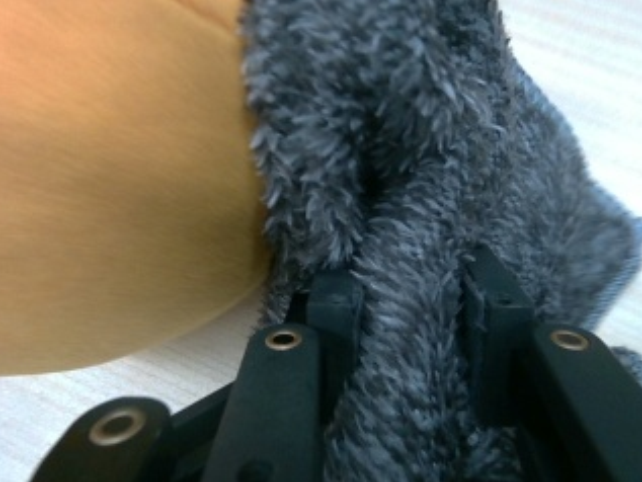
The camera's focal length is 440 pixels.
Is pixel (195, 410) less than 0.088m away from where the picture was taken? yep
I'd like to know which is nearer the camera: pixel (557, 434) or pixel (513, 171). pixel (557, 434)
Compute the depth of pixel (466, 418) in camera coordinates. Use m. 0.077
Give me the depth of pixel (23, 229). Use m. 0.082
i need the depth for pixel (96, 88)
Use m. 0.078
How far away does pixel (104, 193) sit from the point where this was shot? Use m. 0.085
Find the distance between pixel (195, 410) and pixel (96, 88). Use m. 0.056
